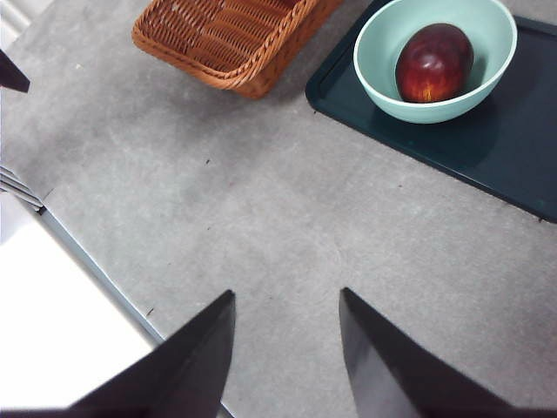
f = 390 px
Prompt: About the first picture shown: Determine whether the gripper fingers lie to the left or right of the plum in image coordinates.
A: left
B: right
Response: A

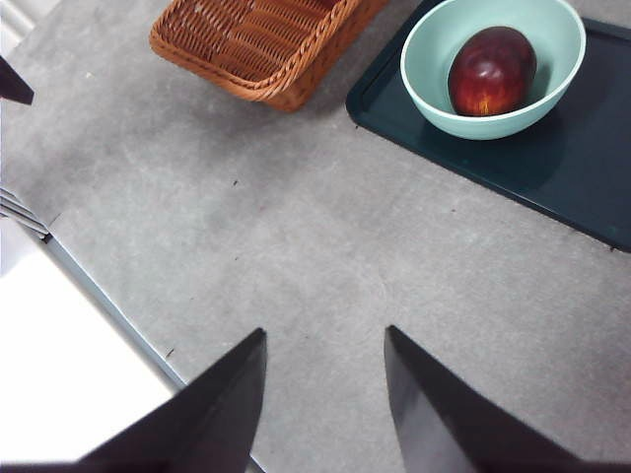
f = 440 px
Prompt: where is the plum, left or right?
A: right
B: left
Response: A

